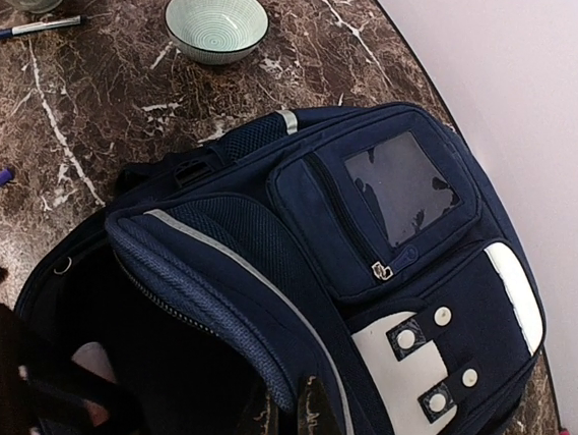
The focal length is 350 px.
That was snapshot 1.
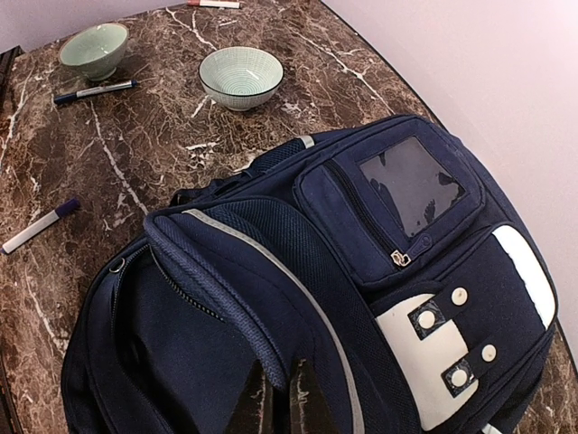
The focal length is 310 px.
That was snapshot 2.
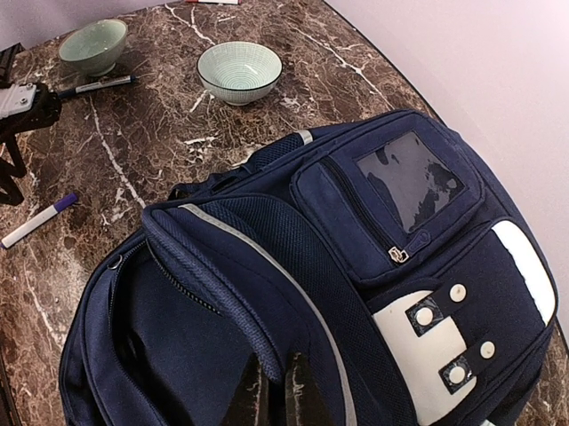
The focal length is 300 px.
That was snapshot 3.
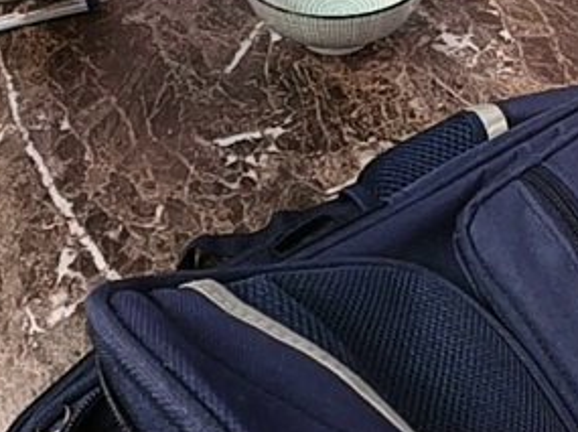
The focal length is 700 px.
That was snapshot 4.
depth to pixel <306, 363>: 132 mm
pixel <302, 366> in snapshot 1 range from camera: 84 mm
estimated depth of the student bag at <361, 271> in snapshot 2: 232 mm
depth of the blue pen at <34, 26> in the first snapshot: 301 mm
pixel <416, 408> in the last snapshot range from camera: 199 mm
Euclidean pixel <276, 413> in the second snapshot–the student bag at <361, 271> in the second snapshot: 172 mm
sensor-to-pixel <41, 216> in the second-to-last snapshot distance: 290 mm
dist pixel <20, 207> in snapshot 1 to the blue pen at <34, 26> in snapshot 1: 232 mm
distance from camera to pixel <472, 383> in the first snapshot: 235 mm
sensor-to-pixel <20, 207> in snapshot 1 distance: 262 mm
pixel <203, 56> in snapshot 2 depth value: 464 mm
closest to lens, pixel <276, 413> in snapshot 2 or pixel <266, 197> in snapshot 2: Pixel <276, 413> in snapshot 2
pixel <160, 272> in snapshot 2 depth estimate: 196 mm
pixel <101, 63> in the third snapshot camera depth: 373 mm
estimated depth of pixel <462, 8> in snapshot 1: 395 mm
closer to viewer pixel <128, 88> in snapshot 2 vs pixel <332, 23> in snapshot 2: Pixel <128, 88> in snapshot 2
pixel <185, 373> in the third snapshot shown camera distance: 175 mm
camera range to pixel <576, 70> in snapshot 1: 291 mm
